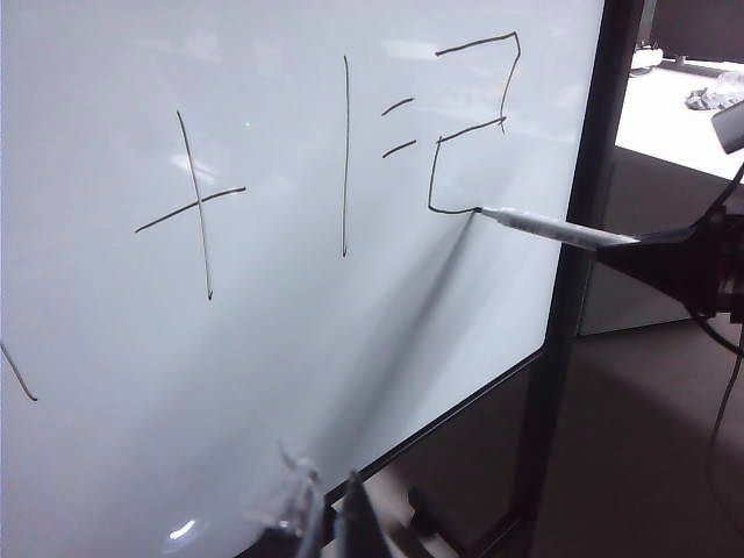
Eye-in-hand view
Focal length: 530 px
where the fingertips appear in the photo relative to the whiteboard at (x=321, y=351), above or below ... below
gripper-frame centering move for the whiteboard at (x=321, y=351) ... left: 3.8 cm; down: 15.4 cm
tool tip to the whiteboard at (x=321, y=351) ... 29.4 cm
